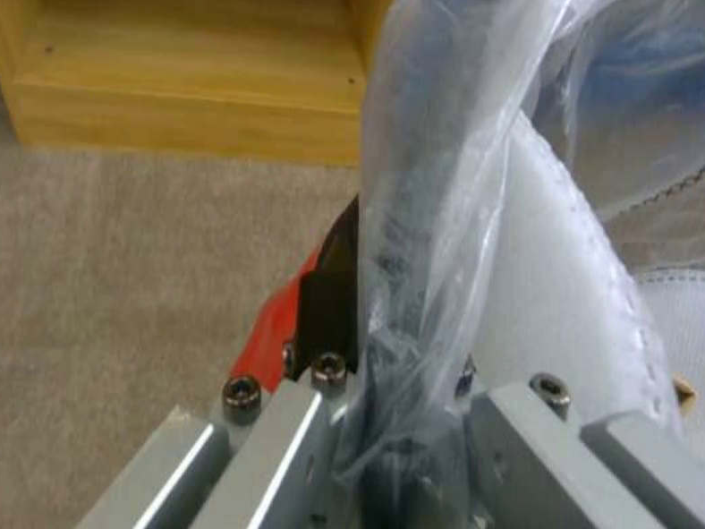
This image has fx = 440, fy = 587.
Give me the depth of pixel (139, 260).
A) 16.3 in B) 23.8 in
B) 23.8 in
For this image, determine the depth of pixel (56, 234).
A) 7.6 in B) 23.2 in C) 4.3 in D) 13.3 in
B) 23.2 in
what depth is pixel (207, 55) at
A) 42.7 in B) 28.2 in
B) 28.2 in
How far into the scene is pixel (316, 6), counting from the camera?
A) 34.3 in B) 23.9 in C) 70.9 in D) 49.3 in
A) 34.3 in
